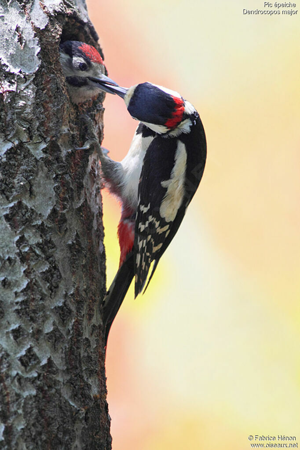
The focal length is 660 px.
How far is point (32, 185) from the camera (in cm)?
41.5
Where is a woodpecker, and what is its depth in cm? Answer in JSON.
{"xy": [150, 180], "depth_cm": 49.8}
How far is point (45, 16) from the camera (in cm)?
42.7
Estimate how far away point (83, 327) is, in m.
0.432
